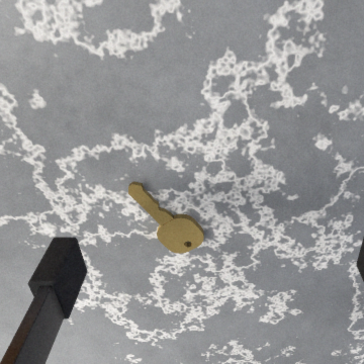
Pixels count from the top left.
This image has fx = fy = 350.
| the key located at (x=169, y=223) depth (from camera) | 6.8 inches |
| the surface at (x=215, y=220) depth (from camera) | 6.9 inches |
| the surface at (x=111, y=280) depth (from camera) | 8.0 inches |
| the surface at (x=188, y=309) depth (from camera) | 8.4 inches |
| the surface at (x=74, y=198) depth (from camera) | 6.9 inches |
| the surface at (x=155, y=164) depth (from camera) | 6.3 inches |
